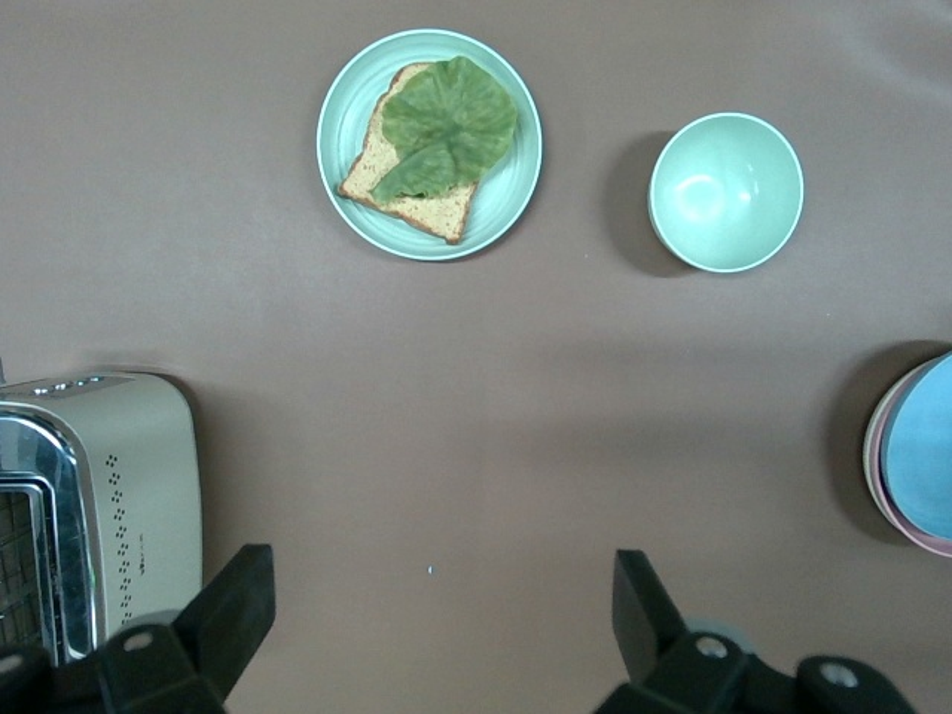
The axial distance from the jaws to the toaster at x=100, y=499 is 9 inches.
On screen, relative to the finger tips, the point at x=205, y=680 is lower.
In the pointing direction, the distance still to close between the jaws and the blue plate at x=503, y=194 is 15 inches.
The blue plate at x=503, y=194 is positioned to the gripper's right.
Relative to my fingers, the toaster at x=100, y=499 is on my left.
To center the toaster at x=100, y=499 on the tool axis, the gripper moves 10 inches to the left and 2 inches down.
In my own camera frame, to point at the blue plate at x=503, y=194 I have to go up.
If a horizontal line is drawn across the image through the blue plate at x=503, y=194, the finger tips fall below it.
